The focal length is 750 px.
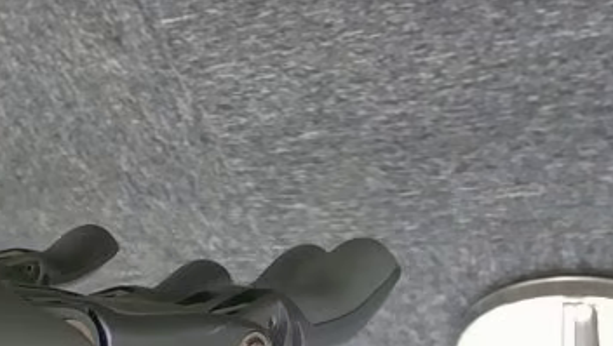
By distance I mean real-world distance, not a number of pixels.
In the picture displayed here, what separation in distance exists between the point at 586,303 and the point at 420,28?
14.55 inches

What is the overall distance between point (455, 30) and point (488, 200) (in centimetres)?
21.4

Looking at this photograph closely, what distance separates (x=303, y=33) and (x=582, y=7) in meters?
0.250

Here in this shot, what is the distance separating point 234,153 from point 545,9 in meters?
0.374

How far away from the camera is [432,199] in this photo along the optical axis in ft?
2.850

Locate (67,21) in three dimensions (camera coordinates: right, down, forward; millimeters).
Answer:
(-272, -173, 820)

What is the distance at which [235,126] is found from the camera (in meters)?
0.865

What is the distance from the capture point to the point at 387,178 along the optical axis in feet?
2.841

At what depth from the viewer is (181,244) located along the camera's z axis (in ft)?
3.367

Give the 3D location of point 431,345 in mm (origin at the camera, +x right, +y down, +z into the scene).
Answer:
(160, 229, 1037)

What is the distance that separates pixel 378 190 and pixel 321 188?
0.067 metres

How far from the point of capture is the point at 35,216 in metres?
1.069

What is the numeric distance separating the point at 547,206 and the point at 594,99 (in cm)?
14.0

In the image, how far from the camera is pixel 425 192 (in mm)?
866

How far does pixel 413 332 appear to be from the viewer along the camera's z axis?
103.1 cm

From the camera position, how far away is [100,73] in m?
0.859

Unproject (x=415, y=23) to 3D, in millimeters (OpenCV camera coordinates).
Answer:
(99, -142, 731)

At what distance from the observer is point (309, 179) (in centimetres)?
89.4
